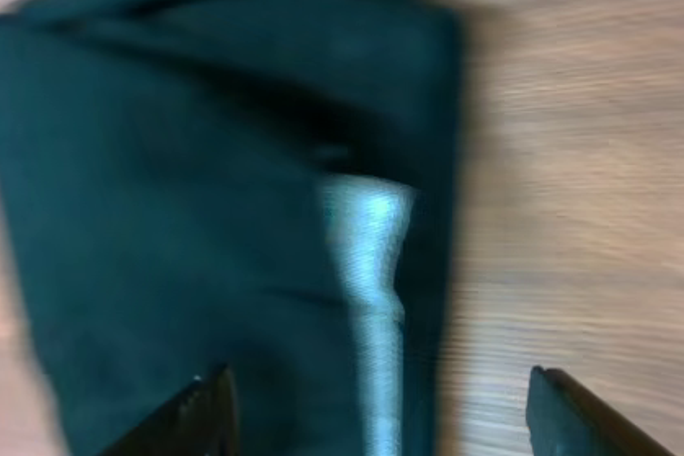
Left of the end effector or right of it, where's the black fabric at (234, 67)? Left
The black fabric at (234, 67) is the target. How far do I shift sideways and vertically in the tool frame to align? 0.072 meters to the left, 0.026 meters up
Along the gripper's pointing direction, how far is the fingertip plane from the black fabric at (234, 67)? 0.162 meters
